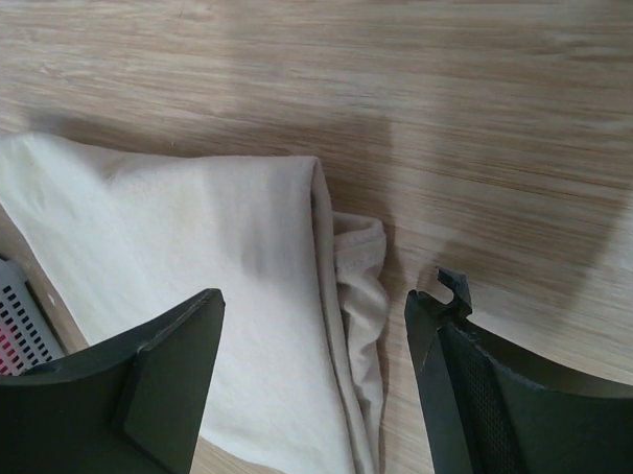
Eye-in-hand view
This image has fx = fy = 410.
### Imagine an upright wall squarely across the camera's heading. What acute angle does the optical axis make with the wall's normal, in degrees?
45

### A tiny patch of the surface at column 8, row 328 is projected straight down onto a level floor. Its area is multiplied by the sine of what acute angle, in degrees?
16

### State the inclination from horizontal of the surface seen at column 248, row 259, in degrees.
1

